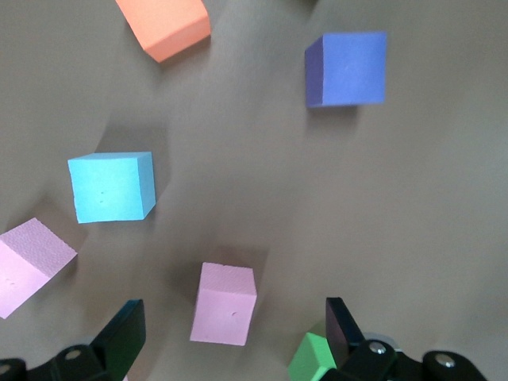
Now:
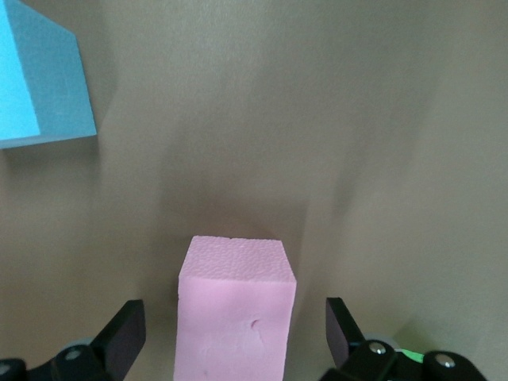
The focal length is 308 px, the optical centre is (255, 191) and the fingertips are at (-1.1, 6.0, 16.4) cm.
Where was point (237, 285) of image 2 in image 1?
[227, 295]
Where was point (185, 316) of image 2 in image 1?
[199, 307]
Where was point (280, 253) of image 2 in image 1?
[251, 277]
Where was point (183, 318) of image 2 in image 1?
[198, 309]
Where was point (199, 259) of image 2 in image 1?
[208, 278]
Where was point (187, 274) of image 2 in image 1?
[202, 288]
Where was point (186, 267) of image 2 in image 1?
[201, 284]
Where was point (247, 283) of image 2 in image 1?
[232, 294]
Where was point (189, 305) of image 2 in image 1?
[202, 303]
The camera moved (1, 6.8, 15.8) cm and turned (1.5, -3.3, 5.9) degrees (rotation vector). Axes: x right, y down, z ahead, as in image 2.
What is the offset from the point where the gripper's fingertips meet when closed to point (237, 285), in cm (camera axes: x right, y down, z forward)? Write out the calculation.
In image 1: (227, 295)
Lens distortion: small
Without the rotation = (227, 295) rotated by (-1.5, 3.3, -5.9) degrees = (256, 305)
Shift in y = 305 - 285 = 20 px
Pixels from centre = 305 - 191 = 114 px
Depth = (focal length * move down - pixels from centre * move ahead) / shift = (308 * 6.8 - 114 * 15.8) / 20 = (2094.4 - 1801.2) / 20 = 293.2 / 20 = 14.7 cm
Right of the camera = (x - centre x) * depth / focal length = (237 - 255) * 14.7 / 308 = -0.9 cm
Down from the camera = (y - centre y) * depth / focal length = (285 - 191) * 14.7 / 308 = 4.5 cm
Offset = (right, down, depth) - fingertips = (-0.9, 4.5, 14.7) - (-1.1, 6.0, 16.4) = (0.2, -1.5, -1.7) cm
If I closed now, would that point be between the fingertips? maybe
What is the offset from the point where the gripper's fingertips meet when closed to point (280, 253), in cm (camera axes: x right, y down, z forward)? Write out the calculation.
In image 1: (251, 277)
Lens distortion: small
Without the rotation = (251, 277) rotated by (-1.5, 3.3, -5.9) degrees = (278, 285)
Shift in y = 285 - 253 = 32 px
Pixels from centre = 285 - 191 = 94 px
Depth = (focal length * move down - pixels from centre * move ahead) / shift = (308 * 6.8 - 94 * 15.8) / 32 = (2094.4 - 1485.2) / 32 = 609.2 / 32 = 19.0 cm
Right of the camera = (x - centre x) * depth / focal length = (280 - 255) * 19.0 / 308 = 1.5 cm
Down from the camera = (y - centre y) * depth / focal length = (253 - 191) * 19.0 / 308 = 3.8 cm
Offset = (right, down, depth) - fingertips = (1.5, 3.8, 19.0) - (-1.1, 6.0, 16.4) = (2.6, -2.2, 2.6) cm
If I closed now, would that point be between the fingertips? no
